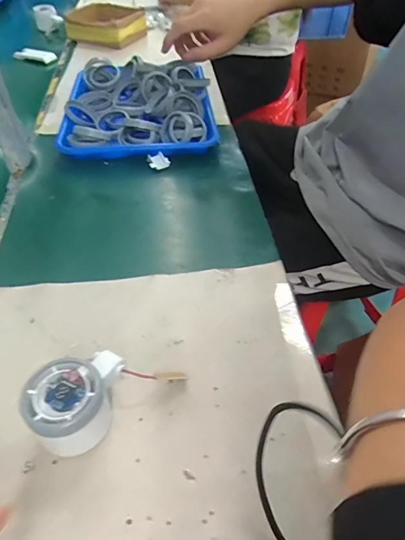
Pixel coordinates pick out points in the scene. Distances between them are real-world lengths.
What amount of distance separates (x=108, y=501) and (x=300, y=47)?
2243mm

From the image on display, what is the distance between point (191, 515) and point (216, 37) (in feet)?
2.04

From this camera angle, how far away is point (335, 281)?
722mm

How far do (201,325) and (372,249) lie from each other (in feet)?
1.46

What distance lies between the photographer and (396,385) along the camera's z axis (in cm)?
19.0

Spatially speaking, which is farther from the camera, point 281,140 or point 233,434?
point 281,140

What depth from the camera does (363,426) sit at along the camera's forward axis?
0.518 ft

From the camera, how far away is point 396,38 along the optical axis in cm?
62.4

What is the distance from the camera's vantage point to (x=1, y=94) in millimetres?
515

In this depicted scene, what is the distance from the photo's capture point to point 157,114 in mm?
689

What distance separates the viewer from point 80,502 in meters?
0.28

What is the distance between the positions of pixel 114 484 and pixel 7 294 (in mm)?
234

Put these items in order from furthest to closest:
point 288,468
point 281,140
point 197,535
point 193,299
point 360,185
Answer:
point 281,140 > point 360,185 > point 193,299 > point 288,468 > point 197,535

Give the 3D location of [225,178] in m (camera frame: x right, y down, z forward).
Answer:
(0.035, -0.141, 0.605)

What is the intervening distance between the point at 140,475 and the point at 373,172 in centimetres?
64.8

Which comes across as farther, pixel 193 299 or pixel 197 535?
pixel 193 299

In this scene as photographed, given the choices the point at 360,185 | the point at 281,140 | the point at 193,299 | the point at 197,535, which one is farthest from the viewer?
the point at 281,140

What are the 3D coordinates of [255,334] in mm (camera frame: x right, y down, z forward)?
(52, 63, 386)

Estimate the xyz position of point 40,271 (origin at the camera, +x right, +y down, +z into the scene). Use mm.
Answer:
(-212, 2, 513)

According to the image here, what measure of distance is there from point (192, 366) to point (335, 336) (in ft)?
3.40

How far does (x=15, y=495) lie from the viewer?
28.6 centimetres

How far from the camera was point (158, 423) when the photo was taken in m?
0.32

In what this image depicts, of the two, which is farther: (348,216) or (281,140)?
(281,140)
